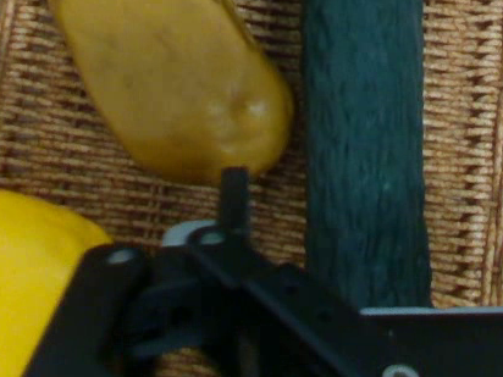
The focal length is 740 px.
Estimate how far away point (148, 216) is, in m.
0.252
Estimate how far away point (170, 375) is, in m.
0.240
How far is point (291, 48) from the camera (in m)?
0.264
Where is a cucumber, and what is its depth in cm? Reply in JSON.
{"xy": [366, 239], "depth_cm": 19.9}
